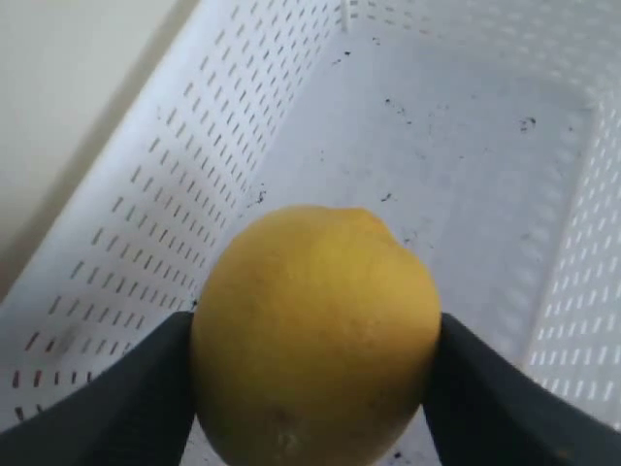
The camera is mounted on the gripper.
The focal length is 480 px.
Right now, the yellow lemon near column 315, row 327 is 33 mm from the gripper tips.
